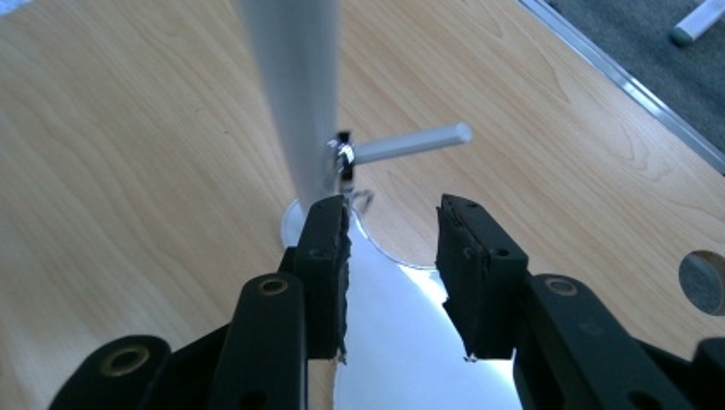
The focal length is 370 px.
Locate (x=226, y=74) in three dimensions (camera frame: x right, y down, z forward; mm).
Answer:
(-114, -110, 312)

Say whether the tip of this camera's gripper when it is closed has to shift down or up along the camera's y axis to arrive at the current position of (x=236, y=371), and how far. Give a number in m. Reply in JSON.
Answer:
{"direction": "down", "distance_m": 0.017}

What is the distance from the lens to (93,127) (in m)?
0.294

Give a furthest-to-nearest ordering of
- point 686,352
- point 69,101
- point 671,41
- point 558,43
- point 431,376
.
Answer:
point 671,41 → point 558,43 → point 69,101 → point 686,352 → point 431,376

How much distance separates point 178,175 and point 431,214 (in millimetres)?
197

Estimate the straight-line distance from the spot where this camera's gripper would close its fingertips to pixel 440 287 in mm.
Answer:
162

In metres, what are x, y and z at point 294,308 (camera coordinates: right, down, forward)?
(-0.012, 0.018, 0.065)

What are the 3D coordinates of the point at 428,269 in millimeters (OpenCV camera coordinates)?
(47, 46, 265)

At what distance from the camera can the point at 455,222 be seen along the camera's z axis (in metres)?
0.092

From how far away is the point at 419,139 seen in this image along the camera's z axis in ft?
0.422

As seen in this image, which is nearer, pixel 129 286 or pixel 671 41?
pixel 129 286

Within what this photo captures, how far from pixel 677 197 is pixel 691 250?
0.043 m

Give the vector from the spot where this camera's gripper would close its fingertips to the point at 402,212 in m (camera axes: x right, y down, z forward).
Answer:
(0.022, 0.000, 0.173)

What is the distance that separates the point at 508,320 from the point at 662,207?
1.000 feet

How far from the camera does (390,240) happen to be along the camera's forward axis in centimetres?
27.9

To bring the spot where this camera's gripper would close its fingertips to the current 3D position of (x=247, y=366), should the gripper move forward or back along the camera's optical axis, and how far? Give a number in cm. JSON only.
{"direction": "back", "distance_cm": 6.0}

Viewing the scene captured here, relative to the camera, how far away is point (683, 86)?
1088 mm

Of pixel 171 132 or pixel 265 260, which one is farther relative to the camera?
pixel 171 132

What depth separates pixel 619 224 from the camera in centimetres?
29.0

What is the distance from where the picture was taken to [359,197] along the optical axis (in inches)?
11.33

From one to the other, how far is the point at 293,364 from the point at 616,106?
0.370m

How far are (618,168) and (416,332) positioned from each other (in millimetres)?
217

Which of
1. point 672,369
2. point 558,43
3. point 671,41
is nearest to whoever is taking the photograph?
point 672,369

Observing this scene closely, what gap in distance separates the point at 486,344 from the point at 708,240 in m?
0.324

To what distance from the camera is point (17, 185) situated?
0.278 meters

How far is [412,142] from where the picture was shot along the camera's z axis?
5.10 inches

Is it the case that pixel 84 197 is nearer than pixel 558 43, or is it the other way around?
pixel 84 197
